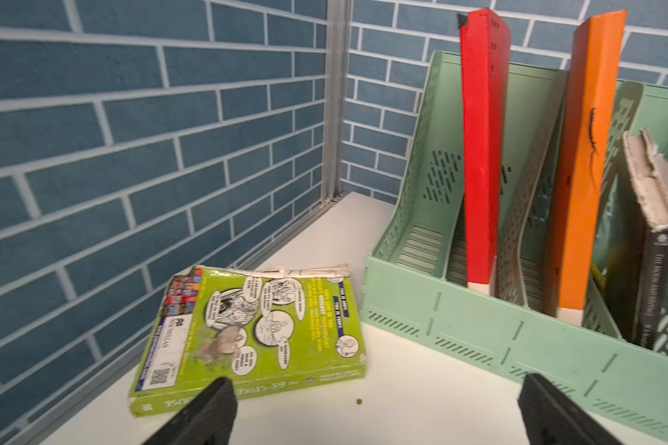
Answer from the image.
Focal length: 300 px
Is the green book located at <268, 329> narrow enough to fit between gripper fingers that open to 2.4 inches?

nope

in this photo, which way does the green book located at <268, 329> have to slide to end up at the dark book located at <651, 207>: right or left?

right

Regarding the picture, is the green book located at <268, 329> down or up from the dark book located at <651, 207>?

down

